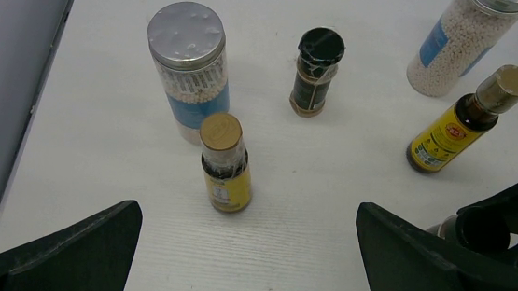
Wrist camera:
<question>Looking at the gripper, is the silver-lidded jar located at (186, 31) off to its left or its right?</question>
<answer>In this image, the silver-lidded jar located at (186, 31) sits on the gripper's left.</answer>
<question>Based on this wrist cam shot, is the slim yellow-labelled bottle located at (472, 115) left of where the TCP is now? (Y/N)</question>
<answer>N</answer>
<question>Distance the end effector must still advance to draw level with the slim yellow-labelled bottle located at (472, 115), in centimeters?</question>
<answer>To be level with the slim yellow-labelled bottle located at (472, 115), the gripper must still advance 14.0 centimeters.</answer>
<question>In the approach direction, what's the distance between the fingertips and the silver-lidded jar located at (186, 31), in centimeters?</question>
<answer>Counting only the direction the gripper points, the silver-lidded jar located at (186, 31) is ahead of the jaw tips by 16.6 centimeters.</answer>
